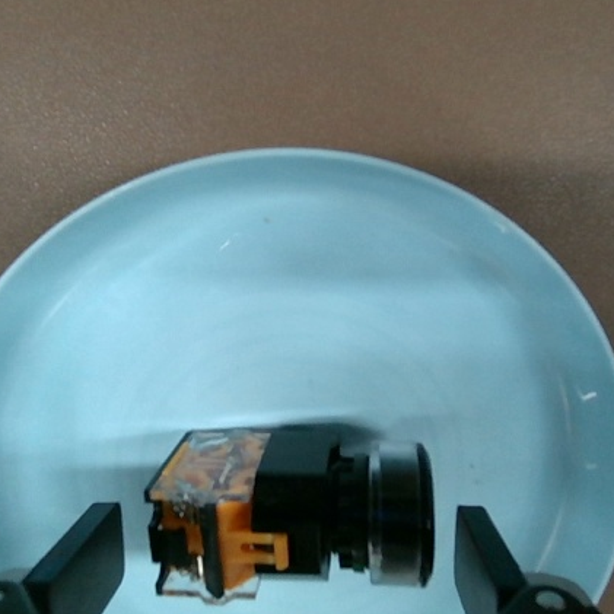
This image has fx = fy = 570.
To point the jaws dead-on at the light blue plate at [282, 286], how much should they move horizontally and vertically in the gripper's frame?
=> Left by 1 mm, up by 73 mm.
